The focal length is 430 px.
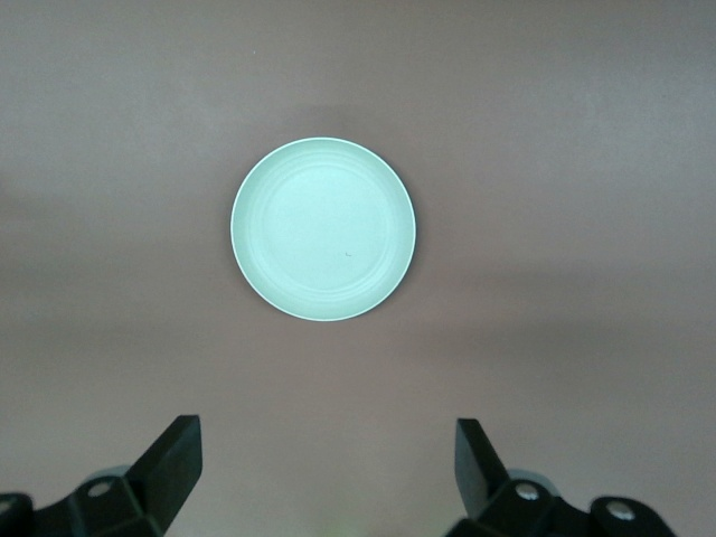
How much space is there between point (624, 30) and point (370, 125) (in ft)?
1.027

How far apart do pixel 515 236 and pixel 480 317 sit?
11.5 cm

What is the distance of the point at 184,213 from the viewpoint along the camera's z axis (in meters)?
0.550

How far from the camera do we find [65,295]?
1.885 feet

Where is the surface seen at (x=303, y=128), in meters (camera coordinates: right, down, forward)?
(-0.069, -0.173, 0.525)

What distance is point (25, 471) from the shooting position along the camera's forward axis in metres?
0.632

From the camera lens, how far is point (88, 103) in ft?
1.707

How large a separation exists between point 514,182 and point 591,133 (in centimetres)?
10.8

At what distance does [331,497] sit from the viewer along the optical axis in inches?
25.21

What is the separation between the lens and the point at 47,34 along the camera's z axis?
1.650 ft

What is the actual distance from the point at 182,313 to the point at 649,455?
69.0cm

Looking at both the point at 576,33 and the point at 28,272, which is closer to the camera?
the point at 576,33

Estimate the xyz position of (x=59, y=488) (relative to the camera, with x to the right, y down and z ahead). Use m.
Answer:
(-0.448, 0.324, 0.638)

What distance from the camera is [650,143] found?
1.725 ft

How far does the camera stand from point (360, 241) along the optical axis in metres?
0.551

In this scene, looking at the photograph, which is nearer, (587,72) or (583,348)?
(587,72)

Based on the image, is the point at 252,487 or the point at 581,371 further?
the point at 252,487

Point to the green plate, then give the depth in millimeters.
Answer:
(324, 228), 549 millimeters
